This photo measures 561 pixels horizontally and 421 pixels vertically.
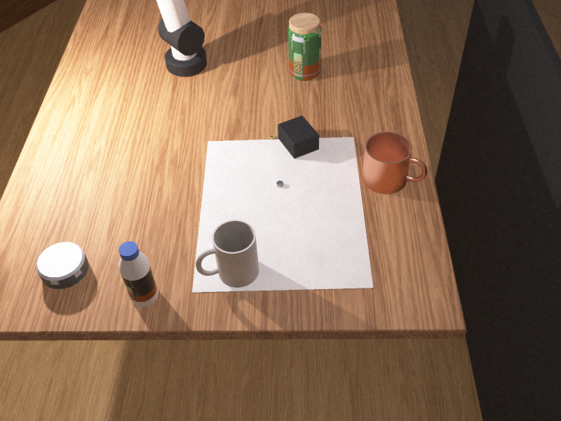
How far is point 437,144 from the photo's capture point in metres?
2.66

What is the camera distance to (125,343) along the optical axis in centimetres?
205.9

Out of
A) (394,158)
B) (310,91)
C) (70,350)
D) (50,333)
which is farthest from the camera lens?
(70,350)

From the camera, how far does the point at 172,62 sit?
4.816 feet

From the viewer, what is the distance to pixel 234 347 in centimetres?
203.5

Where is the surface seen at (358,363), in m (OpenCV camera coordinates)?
(0.253, 0.493, 1.984)

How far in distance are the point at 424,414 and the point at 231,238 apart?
110.1 centimetres

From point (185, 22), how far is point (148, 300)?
685 mm

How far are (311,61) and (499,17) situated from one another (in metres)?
0.59

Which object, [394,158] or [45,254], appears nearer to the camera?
[45,254]

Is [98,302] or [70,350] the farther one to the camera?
[70,350]

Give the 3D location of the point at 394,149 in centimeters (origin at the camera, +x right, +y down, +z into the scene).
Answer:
(22.8, -12.3, 122.9)

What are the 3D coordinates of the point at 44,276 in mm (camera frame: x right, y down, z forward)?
(-408, 115, 1061)

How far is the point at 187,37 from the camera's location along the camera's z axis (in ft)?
4.65

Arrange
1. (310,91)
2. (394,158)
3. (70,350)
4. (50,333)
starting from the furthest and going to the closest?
(70,350) > (310,91) > (394,158) > (50,333)

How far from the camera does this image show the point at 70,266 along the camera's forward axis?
1.07m

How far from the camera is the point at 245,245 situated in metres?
1.09

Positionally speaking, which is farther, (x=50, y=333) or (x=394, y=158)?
(x=394, y=158)

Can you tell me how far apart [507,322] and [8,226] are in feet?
4.04

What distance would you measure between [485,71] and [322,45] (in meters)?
0.54

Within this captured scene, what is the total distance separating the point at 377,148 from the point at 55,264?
0.65 meters

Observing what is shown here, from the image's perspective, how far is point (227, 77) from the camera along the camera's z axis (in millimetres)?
1480

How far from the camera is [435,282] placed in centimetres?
106.6
